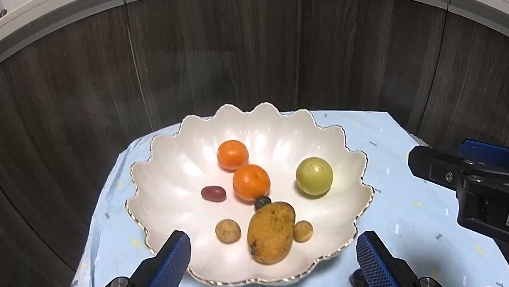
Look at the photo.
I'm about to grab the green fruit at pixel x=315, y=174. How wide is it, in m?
0.046

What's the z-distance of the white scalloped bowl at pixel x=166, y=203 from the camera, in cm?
28.6

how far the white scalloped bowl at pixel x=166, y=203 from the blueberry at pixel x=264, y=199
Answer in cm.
12.3

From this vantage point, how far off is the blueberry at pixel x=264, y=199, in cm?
29.0

